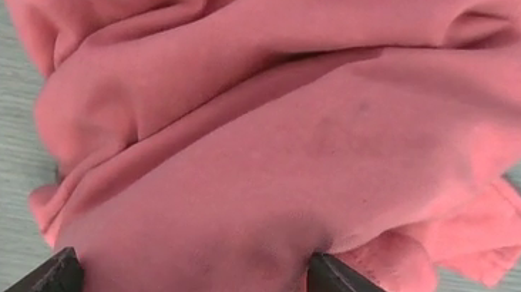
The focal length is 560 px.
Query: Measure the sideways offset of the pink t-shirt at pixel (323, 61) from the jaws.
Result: 1.6 inches to the right
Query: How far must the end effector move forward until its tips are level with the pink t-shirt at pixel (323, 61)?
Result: approx. 2.8 inches
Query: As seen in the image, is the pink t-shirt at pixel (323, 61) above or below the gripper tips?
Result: above
